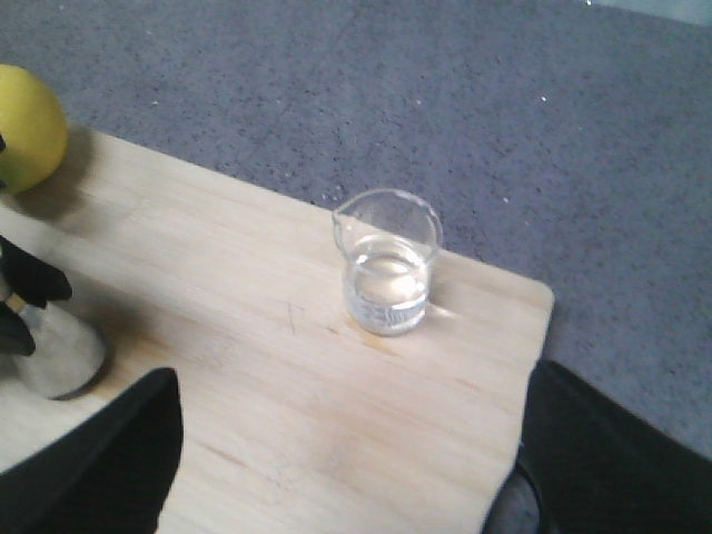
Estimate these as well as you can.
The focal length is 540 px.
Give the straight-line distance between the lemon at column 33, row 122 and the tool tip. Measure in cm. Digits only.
28.7
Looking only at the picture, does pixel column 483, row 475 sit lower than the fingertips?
yes
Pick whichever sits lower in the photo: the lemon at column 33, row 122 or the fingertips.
the fingertips
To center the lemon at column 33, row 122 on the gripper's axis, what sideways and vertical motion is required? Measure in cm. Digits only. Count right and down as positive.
[-18.1, -3.2]
